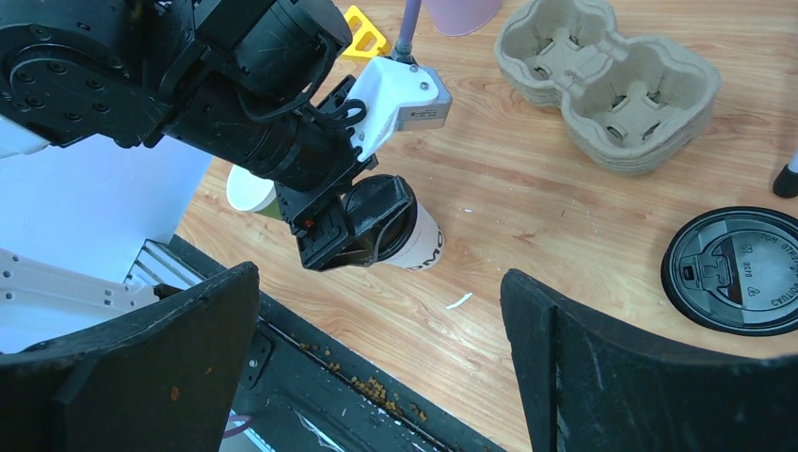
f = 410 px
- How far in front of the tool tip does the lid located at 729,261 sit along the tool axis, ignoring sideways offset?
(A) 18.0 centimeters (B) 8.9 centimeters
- B
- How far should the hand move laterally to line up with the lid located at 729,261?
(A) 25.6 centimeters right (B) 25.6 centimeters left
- A
